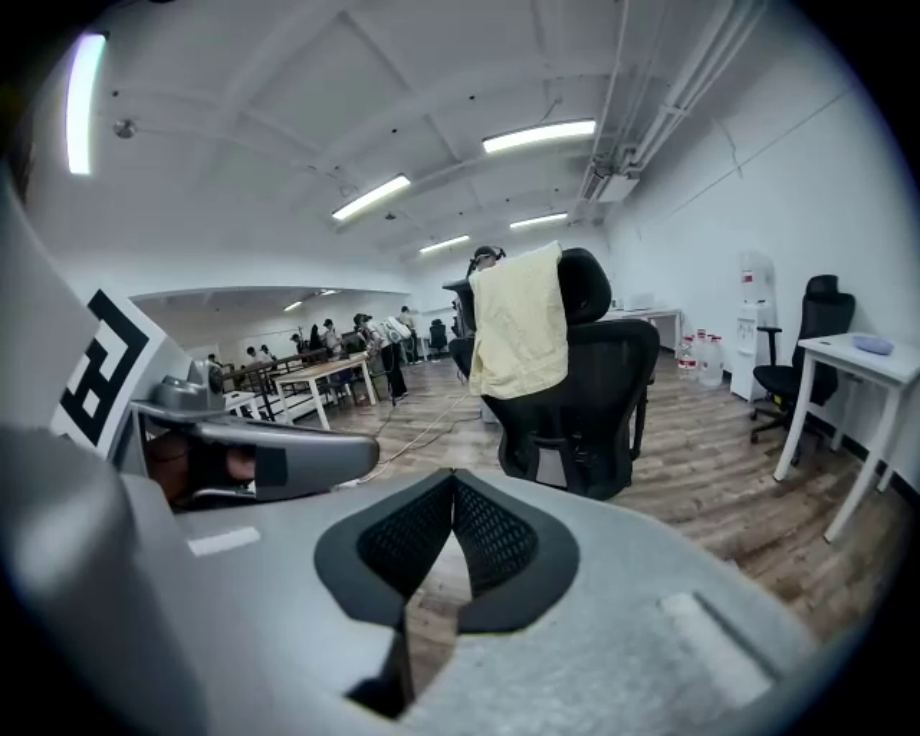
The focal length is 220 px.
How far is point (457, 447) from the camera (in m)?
1.675
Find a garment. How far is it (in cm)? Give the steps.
Location: (522, 345)
Opposite edges: (518, 258), (518, 396)
Size in pixels = 396 - 258 = 138 px
True size ~ 19.4 cm
Distance from the camera = focal length * true size / size in pixels = 220 * 19.4 / 138 = 30.9 cm
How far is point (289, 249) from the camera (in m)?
2.754
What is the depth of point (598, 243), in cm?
423.0
